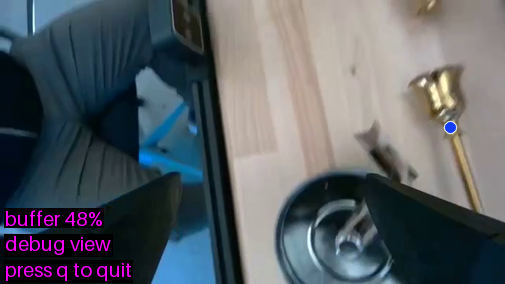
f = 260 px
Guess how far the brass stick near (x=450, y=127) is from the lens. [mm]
168 millimetres

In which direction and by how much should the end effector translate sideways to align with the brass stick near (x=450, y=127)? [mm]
121 millimetres to the right

